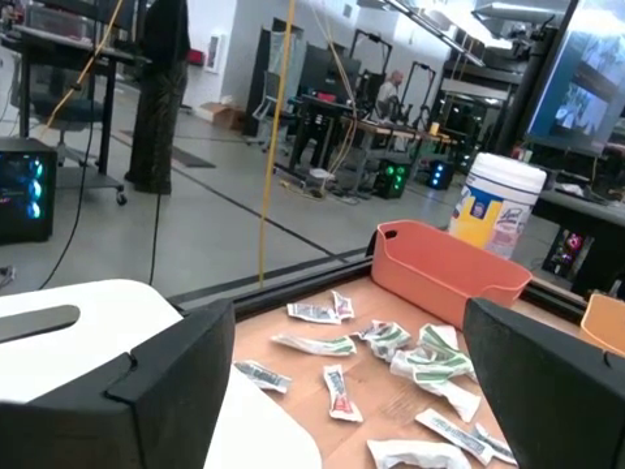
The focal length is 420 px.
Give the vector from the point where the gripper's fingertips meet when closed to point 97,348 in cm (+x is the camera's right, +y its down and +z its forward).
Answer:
(-13.6, 4.7, 13.6)

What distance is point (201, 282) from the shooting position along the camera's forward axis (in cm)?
204.3

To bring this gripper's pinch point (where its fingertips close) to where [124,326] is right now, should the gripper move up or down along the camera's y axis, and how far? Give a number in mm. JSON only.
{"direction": "down", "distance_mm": 37}

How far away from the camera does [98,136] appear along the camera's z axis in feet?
10.283

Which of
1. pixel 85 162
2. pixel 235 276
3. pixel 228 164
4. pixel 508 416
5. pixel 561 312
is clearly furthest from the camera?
pixel 228 164

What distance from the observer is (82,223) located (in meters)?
2.285

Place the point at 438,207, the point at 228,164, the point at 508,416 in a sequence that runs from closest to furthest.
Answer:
the point at 508,416, the point at 228,164, the point at 438,207

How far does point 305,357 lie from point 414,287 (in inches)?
8.60

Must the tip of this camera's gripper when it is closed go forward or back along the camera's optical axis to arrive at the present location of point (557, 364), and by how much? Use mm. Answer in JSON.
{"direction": "back", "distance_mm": 38}

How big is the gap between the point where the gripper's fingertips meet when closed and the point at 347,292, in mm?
437

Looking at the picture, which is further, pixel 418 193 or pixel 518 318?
pixel 418 193

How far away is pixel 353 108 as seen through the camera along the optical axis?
4094mm

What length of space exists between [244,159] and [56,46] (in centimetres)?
268.3

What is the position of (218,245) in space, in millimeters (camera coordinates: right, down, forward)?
(-555, 65, 2477)

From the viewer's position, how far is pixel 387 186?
4697mm

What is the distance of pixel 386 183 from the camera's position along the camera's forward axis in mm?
4697

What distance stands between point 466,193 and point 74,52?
2283mm

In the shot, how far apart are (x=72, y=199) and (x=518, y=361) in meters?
2.857

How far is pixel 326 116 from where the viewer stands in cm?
443.4

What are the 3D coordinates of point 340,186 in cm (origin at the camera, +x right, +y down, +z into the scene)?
(29.0, -49.4, 440.7)

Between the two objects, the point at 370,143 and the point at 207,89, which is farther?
the point at 207,89

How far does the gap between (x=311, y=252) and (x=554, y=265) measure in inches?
82.92

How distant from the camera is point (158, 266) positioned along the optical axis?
6.776ft

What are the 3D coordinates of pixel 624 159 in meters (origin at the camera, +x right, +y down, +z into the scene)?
(1.636, -0.393, 2.210)

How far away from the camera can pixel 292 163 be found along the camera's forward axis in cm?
448.2

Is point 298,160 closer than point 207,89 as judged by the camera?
Yes

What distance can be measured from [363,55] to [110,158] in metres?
3.014
